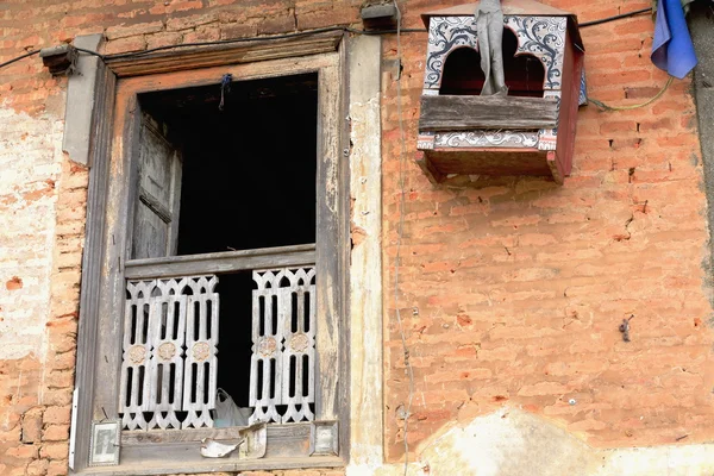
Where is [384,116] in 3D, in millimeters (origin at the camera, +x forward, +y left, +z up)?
(7305, -157, 685)

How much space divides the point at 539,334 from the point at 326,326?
45.5 inches

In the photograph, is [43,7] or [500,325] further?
[43,7]

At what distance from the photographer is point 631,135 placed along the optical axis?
6938mm

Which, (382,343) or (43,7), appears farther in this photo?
(43,7)

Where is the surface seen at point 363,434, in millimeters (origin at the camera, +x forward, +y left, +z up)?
(6707, -34, -1016)

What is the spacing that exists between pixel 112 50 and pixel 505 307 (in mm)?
2951

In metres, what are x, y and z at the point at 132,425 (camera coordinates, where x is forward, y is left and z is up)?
(7.15, 1.23, -1.03)

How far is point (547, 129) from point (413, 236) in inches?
39.6

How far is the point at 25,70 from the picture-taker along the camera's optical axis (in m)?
8.01

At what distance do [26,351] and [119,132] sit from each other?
1420 millimetres

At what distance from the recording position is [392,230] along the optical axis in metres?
7.05

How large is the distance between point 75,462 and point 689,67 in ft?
12.8

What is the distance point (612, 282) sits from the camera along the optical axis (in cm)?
667

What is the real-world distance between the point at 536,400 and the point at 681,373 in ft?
2.39

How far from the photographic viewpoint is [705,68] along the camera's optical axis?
6965 millimetres

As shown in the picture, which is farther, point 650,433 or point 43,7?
point 43,7

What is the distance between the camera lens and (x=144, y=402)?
23.5ft

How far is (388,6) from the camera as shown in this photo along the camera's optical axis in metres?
7.39

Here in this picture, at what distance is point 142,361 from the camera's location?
7.23 metres

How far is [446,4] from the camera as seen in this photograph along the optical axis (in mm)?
7449
